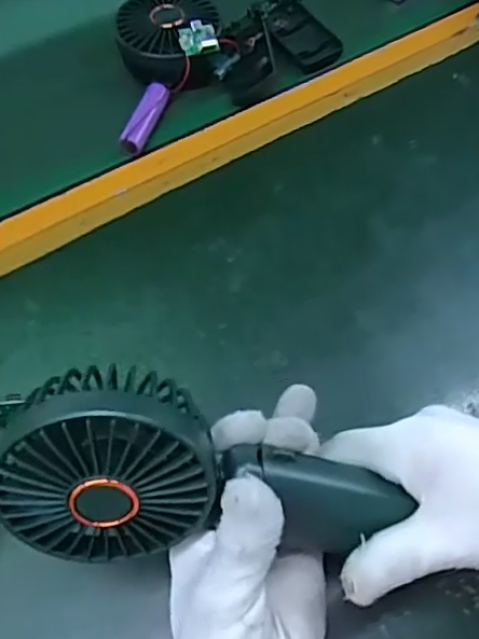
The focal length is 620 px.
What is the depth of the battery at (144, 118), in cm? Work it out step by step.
Endpoints: (163, 84), (126, 152)
True span ≈ 6.1 cm
Span in pixels = sqrt((163 - 126)^2 + (152 - 84)^2) = 77 px
Distance from the camera = focal length * true span / span in pixels = 620 * 6.1 / 77 = 49.1 cm
